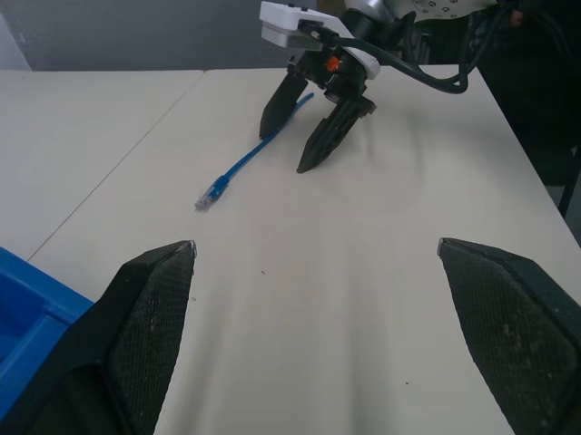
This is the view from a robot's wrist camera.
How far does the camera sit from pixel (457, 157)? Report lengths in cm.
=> Somewhere near 33.9 cm.
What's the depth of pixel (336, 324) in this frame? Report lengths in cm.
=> I'd say 22.2 cm.
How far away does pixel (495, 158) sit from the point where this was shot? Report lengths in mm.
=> Roughly 331 mm from the viewpoint.
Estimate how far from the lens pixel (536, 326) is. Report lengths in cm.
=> Looks like 6.4 cm.
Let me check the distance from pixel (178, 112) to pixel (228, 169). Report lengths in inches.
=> 6.8 in or so.
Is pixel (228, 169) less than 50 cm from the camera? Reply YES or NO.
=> YES
